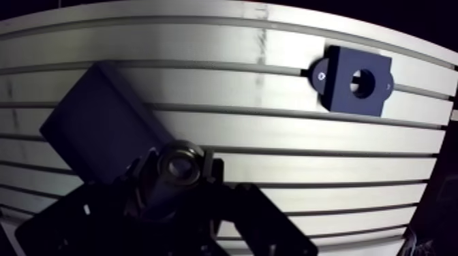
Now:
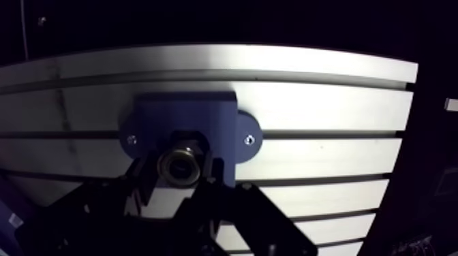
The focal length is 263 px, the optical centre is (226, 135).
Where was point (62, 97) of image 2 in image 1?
[265, 36]
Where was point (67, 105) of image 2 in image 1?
[269, 43]
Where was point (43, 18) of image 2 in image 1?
out of view
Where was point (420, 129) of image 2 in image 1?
hidden
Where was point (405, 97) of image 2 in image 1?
[456, 75]
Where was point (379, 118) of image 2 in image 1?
[444, 86]
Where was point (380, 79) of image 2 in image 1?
[444, 62]
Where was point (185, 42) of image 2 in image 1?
[360, 19]
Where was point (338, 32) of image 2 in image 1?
[428, 30]
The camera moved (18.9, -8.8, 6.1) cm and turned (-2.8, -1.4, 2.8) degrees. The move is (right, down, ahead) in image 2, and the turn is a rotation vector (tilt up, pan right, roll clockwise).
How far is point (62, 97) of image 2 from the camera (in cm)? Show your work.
Same point in image 1: (265, 36)
Lens distortion: too large to triangulate
Depth by eye ≈ 19.8 cm
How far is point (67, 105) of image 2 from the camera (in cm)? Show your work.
Same point in image 1: (269, 43)
Lens distortion: too large to triangulate
Depth by eye ≈ 20.1 cm
